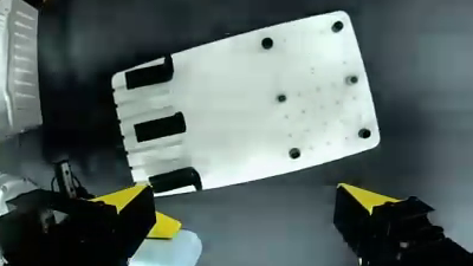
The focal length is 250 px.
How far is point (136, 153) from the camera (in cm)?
27.9
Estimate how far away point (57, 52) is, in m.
0.302
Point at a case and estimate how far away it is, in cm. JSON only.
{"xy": [167, 255], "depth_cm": 13.3}
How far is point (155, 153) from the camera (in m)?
0.277
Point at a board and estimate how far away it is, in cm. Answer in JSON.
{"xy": [267, 104], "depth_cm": 26.7}
